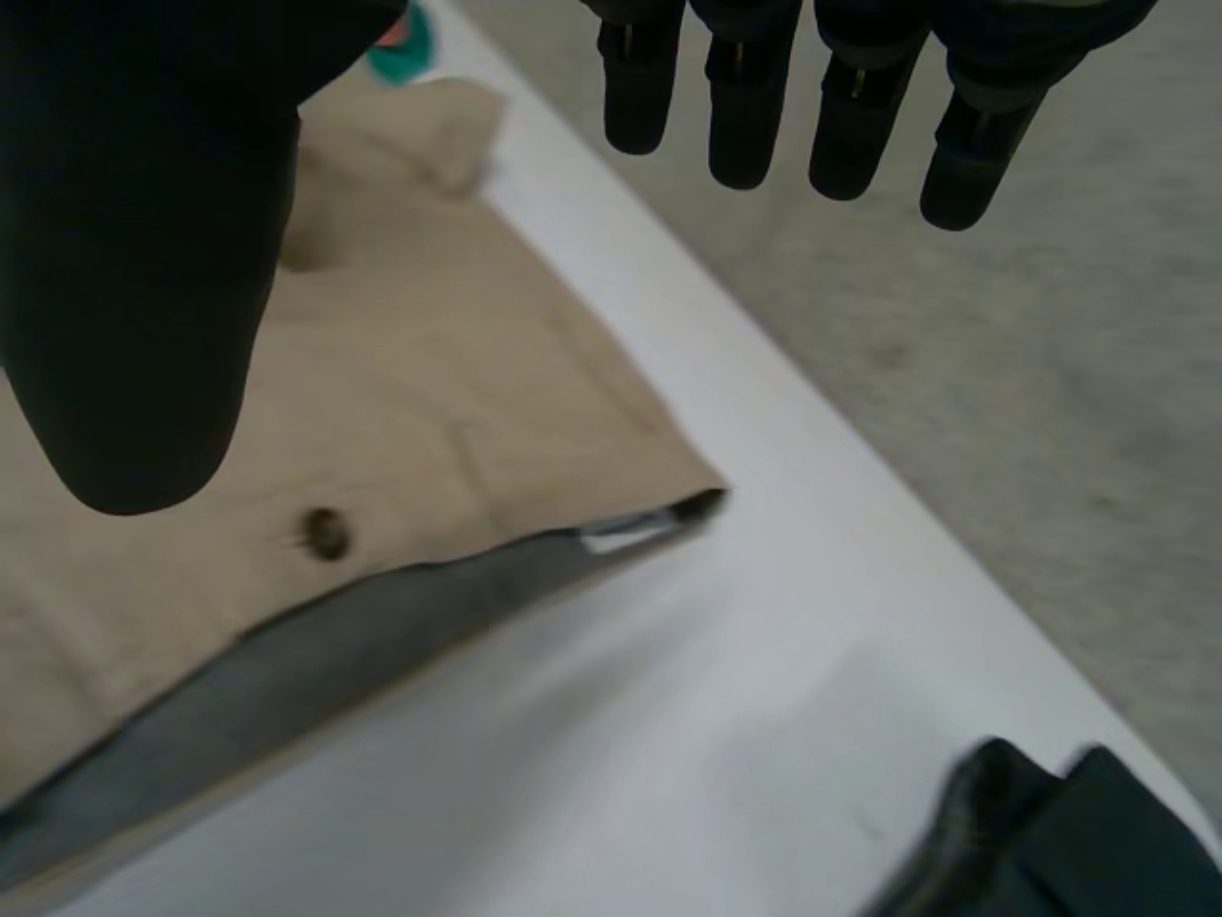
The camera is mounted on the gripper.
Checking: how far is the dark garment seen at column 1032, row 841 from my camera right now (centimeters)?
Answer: 29.2 centimeters
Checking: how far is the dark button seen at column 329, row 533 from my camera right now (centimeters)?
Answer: 25.5 centimeters
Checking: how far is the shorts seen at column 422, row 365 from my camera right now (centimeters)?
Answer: 33.0 centimeters
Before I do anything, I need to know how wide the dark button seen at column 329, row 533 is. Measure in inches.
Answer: 0.6 inches
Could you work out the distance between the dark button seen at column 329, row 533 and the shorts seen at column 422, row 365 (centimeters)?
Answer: 10.1 centimeters
